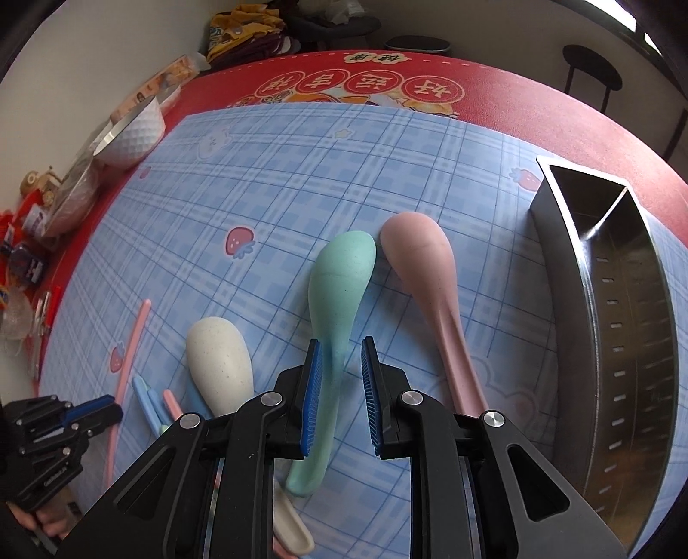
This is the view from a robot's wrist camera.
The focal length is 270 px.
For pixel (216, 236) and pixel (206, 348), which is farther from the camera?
pixel (216, 236)
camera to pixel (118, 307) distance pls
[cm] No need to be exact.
roughly 19cm
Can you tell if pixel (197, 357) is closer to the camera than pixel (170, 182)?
yes
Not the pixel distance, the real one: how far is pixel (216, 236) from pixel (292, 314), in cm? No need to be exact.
roughly 10cm
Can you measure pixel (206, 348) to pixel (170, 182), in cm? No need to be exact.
roughly 23cm
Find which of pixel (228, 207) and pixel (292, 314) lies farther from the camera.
pixel (228, 207)
